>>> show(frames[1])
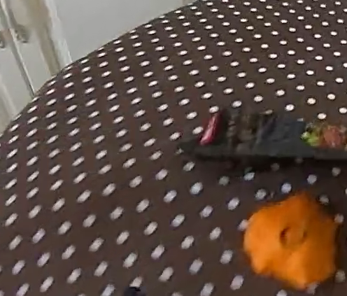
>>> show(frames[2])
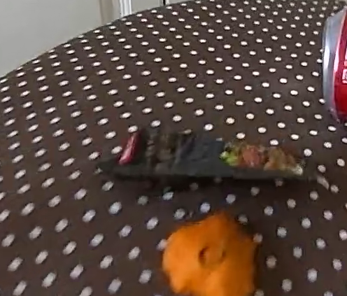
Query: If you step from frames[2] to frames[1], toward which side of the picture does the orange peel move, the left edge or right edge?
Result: right edge
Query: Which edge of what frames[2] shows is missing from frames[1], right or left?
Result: right
